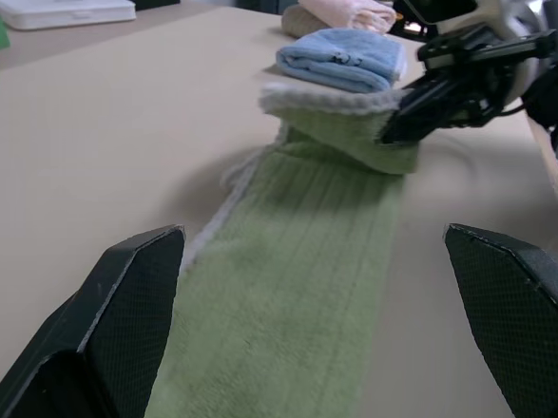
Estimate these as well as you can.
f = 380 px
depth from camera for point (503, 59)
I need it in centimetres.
21.6 cm

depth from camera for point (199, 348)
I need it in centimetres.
16.5 cm

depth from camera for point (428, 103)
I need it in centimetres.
22.0 cm

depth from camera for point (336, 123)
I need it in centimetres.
22.5 cm

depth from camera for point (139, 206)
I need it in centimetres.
24.7 cm

